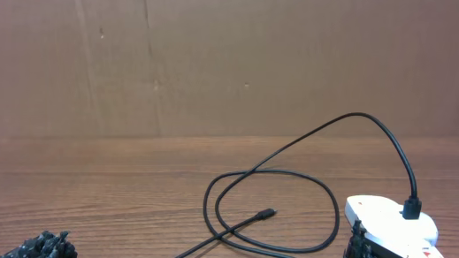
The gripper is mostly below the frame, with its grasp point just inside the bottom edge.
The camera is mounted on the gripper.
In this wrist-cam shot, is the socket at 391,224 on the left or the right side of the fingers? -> right
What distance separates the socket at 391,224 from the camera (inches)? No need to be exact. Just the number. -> 11
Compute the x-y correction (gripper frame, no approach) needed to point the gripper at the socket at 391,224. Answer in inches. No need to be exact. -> 7 right, 5 down
